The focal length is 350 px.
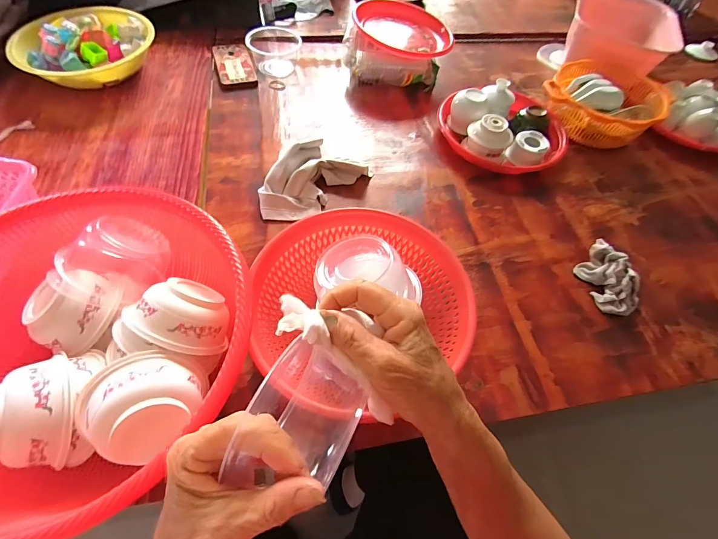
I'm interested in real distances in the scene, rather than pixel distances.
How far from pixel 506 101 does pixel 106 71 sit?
2.538 feet

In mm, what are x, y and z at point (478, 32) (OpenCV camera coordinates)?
(320, -634, 937)

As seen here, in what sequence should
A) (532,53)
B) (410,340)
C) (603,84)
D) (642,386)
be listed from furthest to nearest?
(532,53)
(603,84)
(642,386)
(410,340)

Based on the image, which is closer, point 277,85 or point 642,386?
point 642,386

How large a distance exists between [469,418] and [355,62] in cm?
78.1

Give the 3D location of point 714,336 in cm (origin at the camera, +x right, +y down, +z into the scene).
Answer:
(52.0, 9.8, 51.3)

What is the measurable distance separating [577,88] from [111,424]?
0.94m

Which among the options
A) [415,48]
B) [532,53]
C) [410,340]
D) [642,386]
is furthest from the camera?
[532,53]

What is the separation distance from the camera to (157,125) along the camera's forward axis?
25.82 inches

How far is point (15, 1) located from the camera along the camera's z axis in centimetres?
70.0

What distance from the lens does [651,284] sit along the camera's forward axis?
0.55 m

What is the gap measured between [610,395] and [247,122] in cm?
74.7

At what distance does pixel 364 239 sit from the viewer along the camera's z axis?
0.37 meters

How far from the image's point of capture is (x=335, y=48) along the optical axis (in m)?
0.85

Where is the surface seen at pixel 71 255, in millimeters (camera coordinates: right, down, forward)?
(-323, -16, 393)

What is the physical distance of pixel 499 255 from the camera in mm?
556

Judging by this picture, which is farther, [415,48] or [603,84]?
[415,48]

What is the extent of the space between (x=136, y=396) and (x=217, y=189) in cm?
37.1

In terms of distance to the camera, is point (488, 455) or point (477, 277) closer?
point (488, 455)

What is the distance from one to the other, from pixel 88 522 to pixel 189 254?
270mm

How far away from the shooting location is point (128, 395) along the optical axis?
312 millimetres

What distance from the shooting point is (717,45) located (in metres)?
0.96

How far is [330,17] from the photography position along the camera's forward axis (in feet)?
2.99
